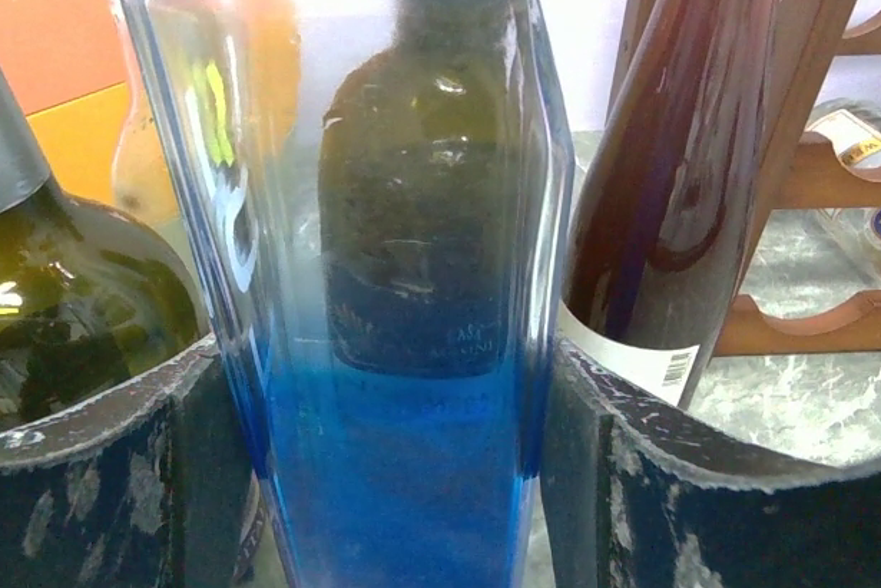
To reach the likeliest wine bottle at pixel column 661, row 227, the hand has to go right.
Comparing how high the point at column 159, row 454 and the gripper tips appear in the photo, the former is lower.
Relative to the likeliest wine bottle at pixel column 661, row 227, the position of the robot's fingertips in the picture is lower.
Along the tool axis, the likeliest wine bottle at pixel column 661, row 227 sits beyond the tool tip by 8cm.
